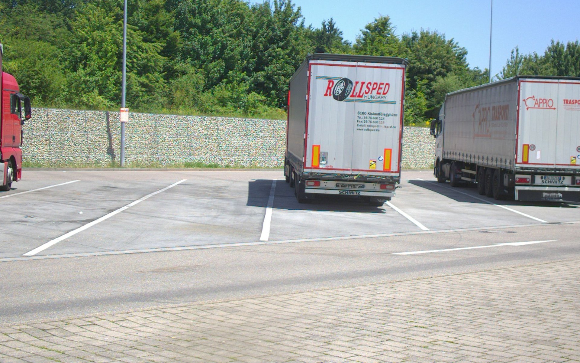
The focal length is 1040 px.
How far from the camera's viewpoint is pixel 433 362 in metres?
7.32

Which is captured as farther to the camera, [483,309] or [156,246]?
[156,246]

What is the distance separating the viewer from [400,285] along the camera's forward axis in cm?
1114

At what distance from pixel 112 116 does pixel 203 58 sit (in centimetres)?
968

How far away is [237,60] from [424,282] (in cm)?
4684

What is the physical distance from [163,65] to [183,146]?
4.90 m

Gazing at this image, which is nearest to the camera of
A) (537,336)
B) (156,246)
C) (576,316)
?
(537,336)

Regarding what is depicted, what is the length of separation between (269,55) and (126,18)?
908 cm

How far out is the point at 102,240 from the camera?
1788 cm

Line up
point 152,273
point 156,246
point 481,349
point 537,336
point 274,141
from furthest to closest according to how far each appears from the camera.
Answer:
point 274,141
point 156,246
point 152,273
point 537,336
point 481,349

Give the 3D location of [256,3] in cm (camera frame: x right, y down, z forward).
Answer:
(-190, -1028, 6151)

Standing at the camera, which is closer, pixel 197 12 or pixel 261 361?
pixel 261 361

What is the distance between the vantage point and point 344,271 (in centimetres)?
1368

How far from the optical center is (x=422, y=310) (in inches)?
377

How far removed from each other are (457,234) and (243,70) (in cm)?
3743

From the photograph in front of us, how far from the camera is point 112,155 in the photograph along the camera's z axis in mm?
47968

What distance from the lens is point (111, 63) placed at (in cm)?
5110

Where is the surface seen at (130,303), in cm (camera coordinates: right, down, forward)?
(-157, 124, 1028)

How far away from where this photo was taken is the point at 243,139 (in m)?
53.8

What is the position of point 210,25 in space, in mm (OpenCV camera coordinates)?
(-4272, -8325, 57029)

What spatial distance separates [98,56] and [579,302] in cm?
4409

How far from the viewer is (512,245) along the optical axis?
18.6 m
